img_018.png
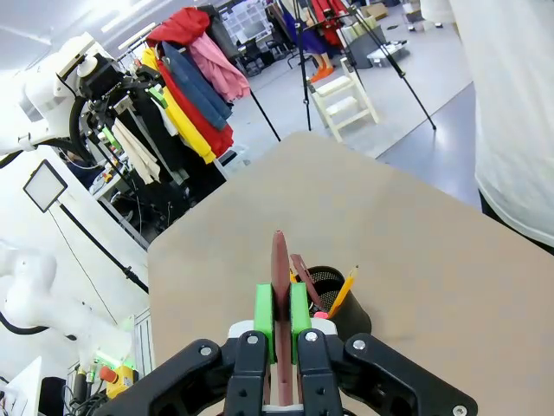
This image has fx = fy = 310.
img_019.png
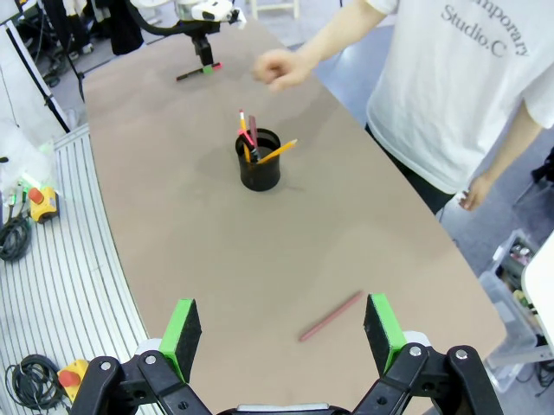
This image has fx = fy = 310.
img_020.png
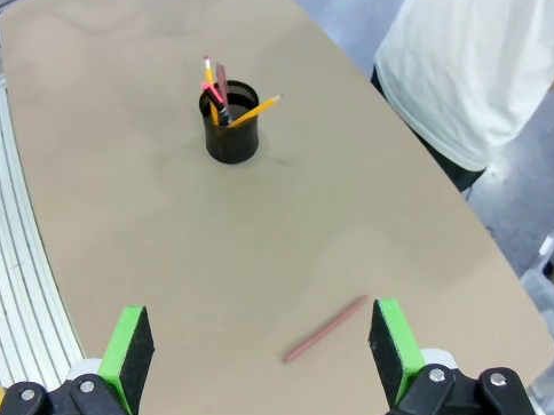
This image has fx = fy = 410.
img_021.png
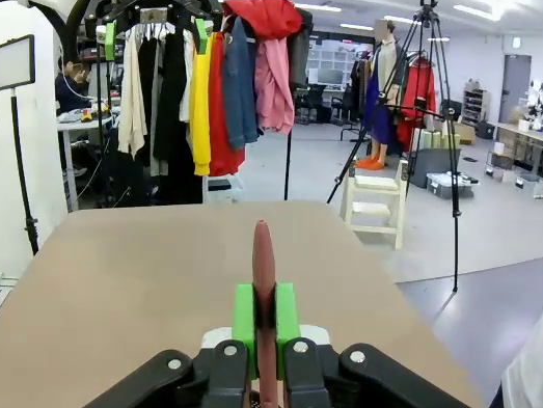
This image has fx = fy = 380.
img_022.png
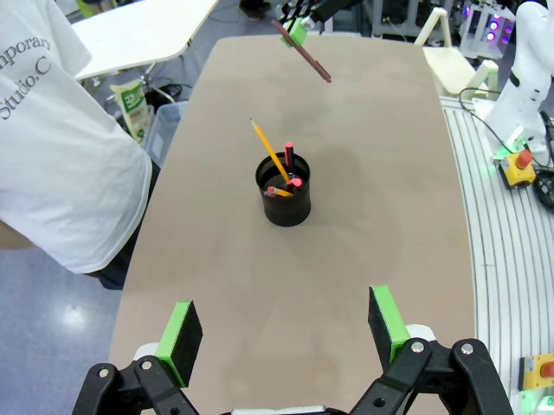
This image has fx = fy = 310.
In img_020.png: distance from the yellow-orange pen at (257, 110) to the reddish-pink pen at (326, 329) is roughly 30.0 cm
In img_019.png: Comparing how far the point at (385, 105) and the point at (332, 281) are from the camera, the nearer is the point at (332, 281).
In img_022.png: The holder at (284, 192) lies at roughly 44.3 cm from the camera.
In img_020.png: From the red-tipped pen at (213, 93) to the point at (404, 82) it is 41.9 cm.
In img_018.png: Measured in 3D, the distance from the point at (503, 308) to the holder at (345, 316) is 19.8 cm.
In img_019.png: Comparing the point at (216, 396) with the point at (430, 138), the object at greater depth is the point at (430, 138).
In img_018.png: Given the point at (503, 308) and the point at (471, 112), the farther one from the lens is the point at (471, 112).
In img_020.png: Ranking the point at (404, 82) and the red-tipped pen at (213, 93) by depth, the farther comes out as the point at (404, 82).
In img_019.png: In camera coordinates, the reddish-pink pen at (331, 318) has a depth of 51.6 cm.
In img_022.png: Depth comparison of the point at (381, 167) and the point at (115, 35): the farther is the point at (115, 35).
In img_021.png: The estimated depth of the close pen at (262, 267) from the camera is 14.4 cm.
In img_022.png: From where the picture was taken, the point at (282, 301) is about 47.5 cm away.
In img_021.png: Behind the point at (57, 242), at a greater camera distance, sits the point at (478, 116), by 538.1 cm.
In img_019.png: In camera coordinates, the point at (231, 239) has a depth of 58.5 cm.
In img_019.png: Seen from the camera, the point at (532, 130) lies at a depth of 50.6 cm.
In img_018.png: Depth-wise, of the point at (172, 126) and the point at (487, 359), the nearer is the point at (487, 359).
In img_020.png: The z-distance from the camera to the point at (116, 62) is 70.1 cm.
